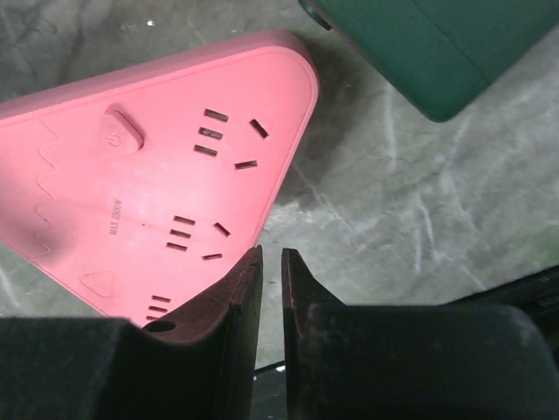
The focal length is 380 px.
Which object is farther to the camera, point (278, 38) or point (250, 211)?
point (250, 211)

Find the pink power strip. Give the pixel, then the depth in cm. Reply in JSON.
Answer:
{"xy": [129, 175], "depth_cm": 12.8}

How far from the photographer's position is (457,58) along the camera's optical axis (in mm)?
84

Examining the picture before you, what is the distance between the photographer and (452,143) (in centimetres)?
14.8

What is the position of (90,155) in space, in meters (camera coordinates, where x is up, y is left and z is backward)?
(0.018, 0.061, -0.124)

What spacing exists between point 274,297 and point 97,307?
83 mm

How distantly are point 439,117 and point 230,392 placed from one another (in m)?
0.078

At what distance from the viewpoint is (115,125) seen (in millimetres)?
117

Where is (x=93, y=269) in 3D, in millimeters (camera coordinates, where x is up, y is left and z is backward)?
(-23, 73, -150)

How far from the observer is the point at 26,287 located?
21.8 cm

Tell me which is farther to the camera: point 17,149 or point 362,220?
point 362,220

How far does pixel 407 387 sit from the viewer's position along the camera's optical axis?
30mm

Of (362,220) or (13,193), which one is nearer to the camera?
(13,193)

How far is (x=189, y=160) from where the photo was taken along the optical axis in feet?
0.413

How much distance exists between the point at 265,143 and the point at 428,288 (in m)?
0.113

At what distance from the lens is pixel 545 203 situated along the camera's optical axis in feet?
0.505

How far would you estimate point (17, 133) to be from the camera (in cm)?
11.9

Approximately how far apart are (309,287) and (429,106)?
54 mm
